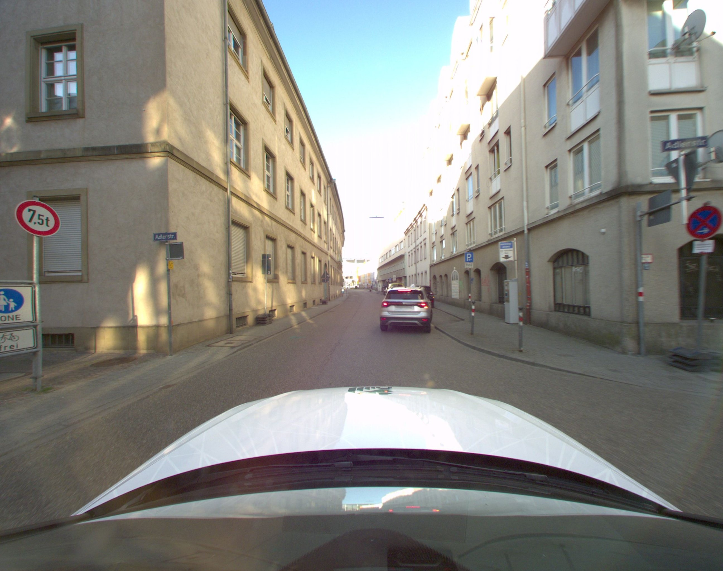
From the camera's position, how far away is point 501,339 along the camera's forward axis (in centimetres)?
738

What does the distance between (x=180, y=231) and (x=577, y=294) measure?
11.1 metres

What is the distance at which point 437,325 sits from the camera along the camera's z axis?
32.8ft

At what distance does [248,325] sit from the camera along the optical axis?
10.6 metres

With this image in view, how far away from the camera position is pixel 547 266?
345 inches

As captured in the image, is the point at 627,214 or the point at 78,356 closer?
the point at 627,214

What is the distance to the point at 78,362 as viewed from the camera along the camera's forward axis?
5933 millimetres

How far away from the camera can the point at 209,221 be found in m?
8.44

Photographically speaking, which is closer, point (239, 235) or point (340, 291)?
point (239, 235)

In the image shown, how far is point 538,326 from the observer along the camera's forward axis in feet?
29.9

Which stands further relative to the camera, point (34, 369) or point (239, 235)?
point (239, 235)

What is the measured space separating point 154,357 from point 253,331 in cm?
316

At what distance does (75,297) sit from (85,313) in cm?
50

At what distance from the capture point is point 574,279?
7838 millimetres

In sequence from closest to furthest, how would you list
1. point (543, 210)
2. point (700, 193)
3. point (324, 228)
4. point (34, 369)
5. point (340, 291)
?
point (34, 369) < point (700, 193) < point (543, 210) < point (324, 228) < point (340, 291)

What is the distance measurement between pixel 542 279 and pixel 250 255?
35.2 ft

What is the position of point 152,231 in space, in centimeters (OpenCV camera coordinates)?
(-540, -131, 681)

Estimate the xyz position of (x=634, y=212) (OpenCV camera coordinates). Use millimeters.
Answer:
(5887, -1556, 5954)

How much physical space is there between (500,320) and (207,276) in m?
10.6

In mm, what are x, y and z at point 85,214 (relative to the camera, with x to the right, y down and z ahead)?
(-7215, -1768, 6951)

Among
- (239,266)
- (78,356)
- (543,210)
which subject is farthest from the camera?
(239,266)

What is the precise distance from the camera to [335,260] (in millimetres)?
35441

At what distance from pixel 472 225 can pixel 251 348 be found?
1504 centimetres
